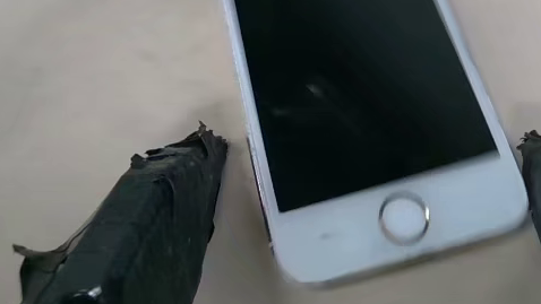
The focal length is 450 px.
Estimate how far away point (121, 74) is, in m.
0.11
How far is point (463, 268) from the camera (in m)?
0.09
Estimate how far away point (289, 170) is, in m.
0.09
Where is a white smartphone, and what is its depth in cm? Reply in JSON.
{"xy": [385, 165], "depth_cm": 9.5}
